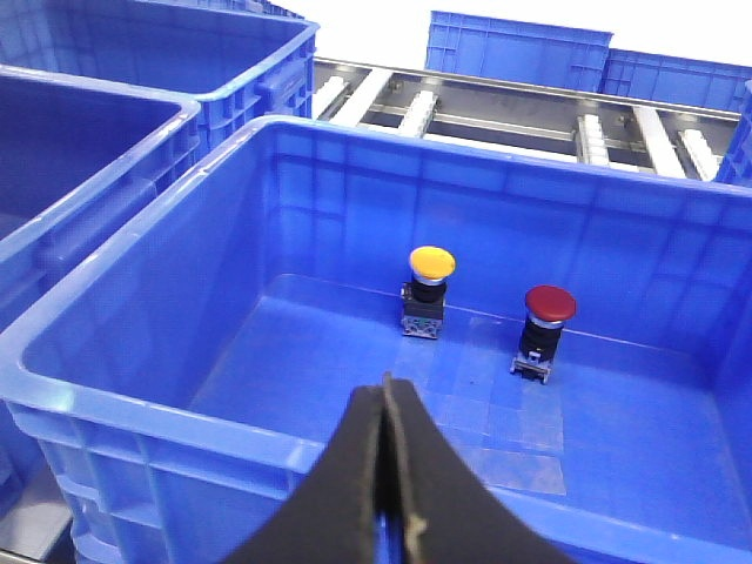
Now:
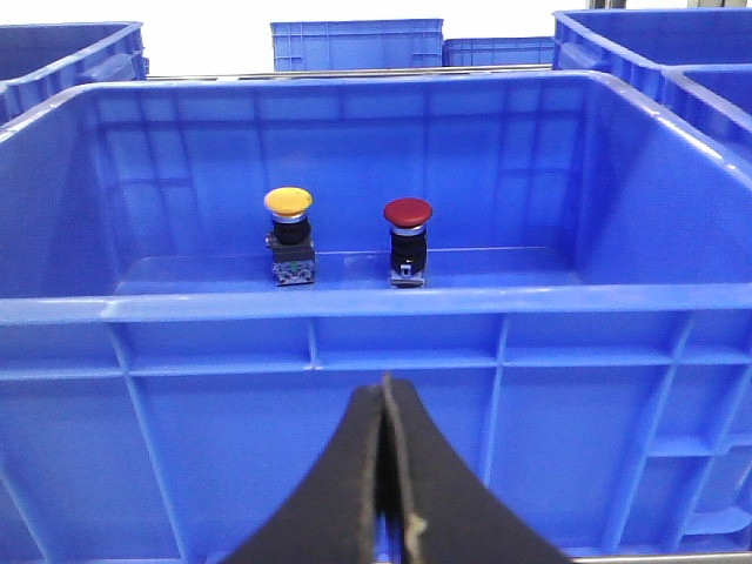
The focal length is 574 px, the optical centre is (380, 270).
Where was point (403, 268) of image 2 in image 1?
[531, 355]
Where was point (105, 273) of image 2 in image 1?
[252, 289]
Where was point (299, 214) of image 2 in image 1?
[439, 279]
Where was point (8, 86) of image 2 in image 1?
[201, 103]
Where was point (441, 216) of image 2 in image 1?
[581, 303]
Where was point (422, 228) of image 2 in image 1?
[561, 323]
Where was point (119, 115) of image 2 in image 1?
[293, 149]
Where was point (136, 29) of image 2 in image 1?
[314, 34]
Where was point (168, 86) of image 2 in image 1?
[345, 132]
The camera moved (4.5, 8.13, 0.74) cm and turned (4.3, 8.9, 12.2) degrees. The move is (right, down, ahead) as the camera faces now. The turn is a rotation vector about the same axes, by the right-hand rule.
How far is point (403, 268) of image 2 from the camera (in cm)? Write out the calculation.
In image 1: (531, 355)
Lens distortion: small
Without the rotation = (531, 355) rotated by (-4.3, -8.9, -12.2) degrees = (459, 372)
Parallax in y = 372 - 268 = 104 px
Pixels from centre = 372 - 270 = 102 px
Depth = (focal length * move down - pixels from centre * move ahead) / parallax = (574 * 8.13 - 102 * 0.74) / 104 = (4666.62 - 75.48) / 104 = 4591.14 / 104 = 44.1 cm
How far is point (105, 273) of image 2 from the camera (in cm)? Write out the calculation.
In image 1: (252, 289)
Lens distortion: small
Without the rotation = (252, 289) rotated by (-4.3, -8.9, -12.2) degrees = (166, 372)
Parallax in y = 372 - 273 = 99 px
Pixels from centre = 372 - 270 = 102 px
Depth = (focal length * move down - pixels from centre * move ahead) / parallax = (574 * 8.13 - 102 * 0.74) / 99 = (4666.62 - 75.48) / 99 = 4591.14 / 99 = 46.4 cm
